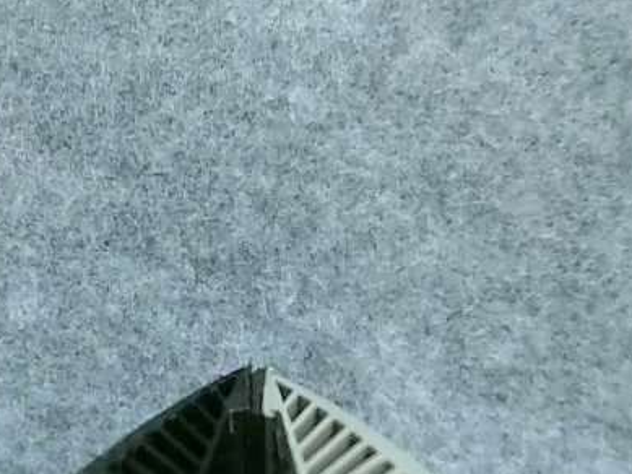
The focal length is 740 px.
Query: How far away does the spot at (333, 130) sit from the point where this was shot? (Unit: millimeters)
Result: 149 millimeters.
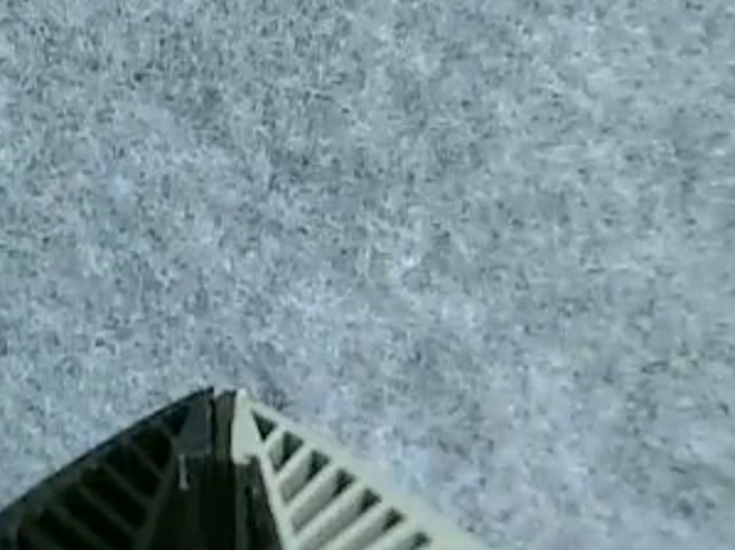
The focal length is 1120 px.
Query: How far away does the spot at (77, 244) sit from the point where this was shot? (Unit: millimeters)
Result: 131 millimeters.
